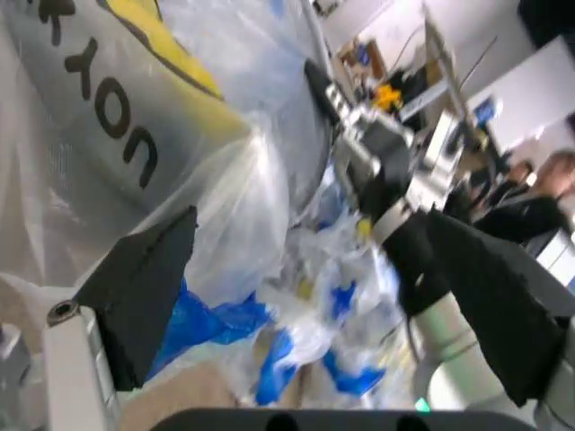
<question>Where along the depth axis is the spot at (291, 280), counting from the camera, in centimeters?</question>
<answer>The distance from the camera to the spot at (291, 280) is 74.7 centimeters.</answer>
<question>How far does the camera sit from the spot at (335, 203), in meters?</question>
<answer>From where the picture was taken, the spot at (335, 203) is about 0.873 meters away.</answer>
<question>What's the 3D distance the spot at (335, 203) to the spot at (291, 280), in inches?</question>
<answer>The 3D distance between the spot at (335, 203) and the spot at (291, 280) comes to 9.4 inches.</answer>
